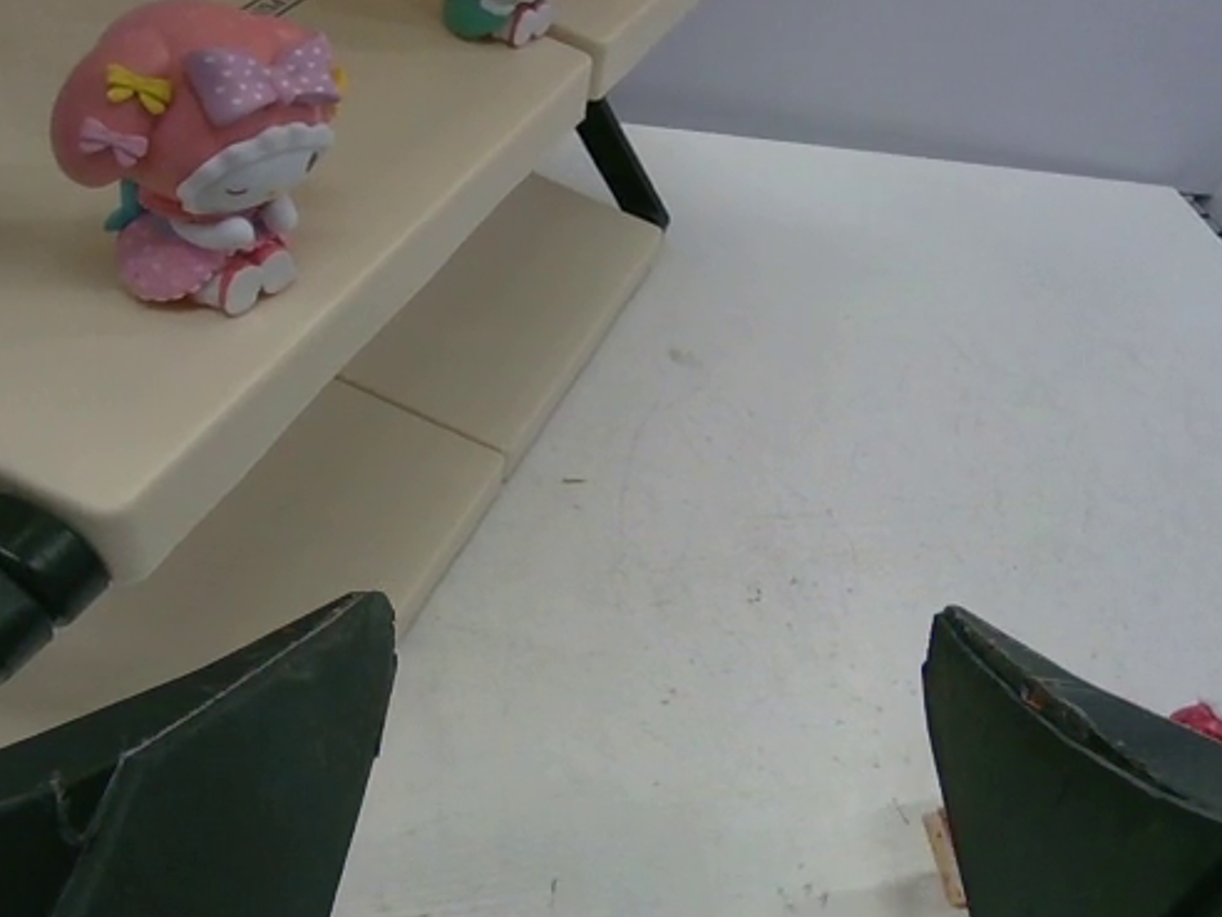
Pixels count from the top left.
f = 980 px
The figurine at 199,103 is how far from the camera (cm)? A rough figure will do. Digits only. 17
